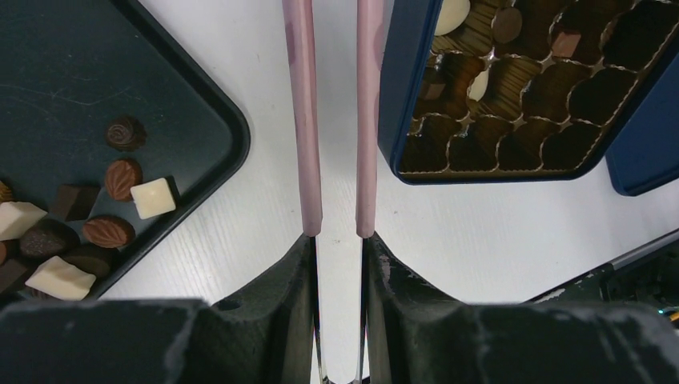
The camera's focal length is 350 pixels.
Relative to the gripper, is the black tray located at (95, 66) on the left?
Yes
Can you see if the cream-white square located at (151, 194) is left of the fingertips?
Yes
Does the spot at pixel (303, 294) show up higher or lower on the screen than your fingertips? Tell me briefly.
In the shot, the spot at pixel (303, 294) appears lower than the fingertips.
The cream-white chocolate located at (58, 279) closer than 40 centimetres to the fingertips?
Yes
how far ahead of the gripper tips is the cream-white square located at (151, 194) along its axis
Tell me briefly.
Around 9.4 centimetres forward.
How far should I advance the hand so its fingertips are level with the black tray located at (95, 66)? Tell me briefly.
About 17.3 centimetres.
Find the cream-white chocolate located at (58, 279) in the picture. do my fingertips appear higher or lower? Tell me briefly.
In the picture, the fingertips appear higher than the cream-white chocolate located at (58, 279).
